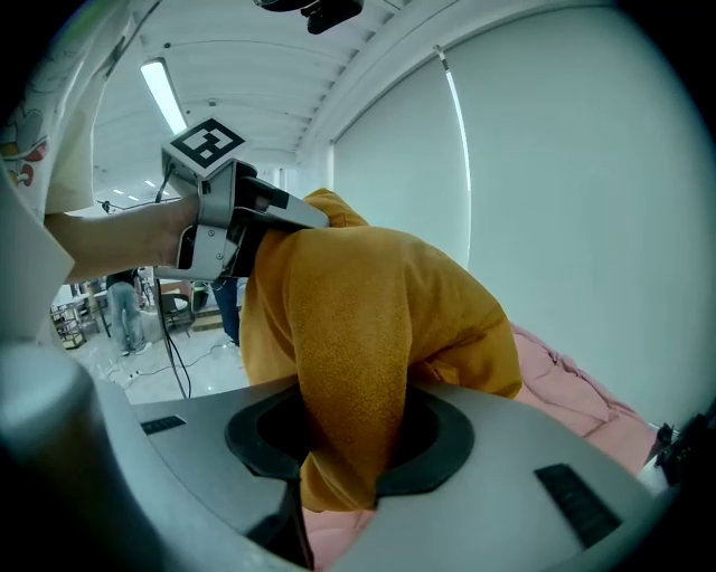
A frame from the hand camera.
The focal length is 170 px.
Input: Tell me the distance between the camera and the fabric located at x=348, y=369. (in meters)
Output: 0.07 meters
